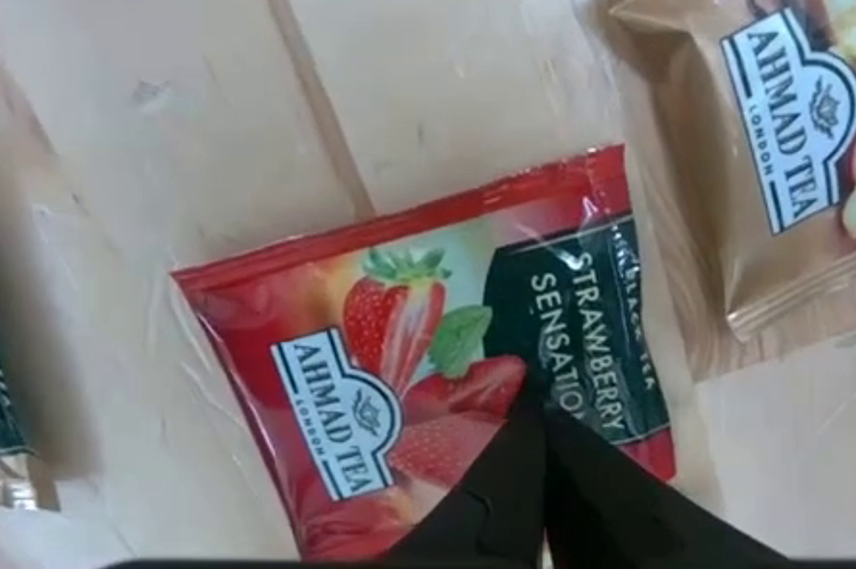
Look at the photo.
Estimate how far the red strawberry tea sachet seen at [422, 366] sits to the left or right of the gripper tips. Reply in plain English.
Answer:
0.8 in left to line up with the red strawberry tea sachet seen at [422, 366].
